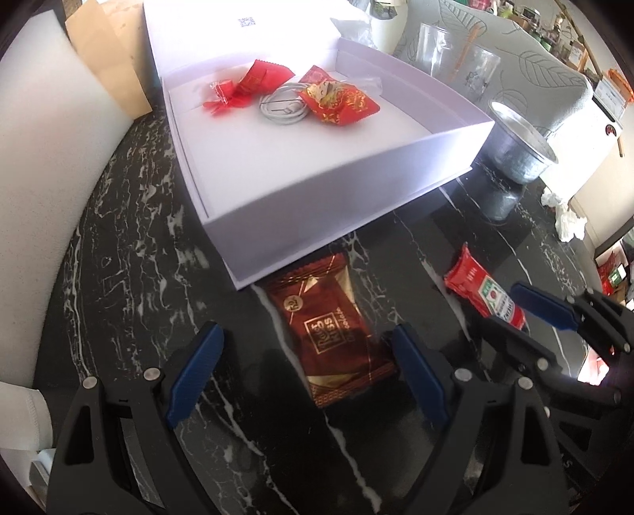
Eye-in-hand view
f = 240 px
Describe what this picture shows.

Black gripper fingers with blue pads reach over a dark marbled table holding red wrapped packets, a pale box with a few items inside, and a metal bowl or cup.

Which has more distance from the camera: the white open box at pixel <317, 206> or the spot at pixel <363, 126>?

The spot at pixel <363, 126>

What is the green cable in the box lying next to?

The coiled cable in the box is white or grey, not green, and it lies between red wrapped packets.

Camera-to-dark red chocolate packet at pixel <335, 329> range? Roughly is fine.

~4 inches

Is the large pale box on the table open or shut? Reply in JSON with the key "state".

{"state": "open"}

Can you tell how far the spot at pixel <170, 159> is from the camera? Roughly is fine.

~7 inches

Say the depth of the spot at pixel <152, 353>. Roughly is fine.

~4 inches

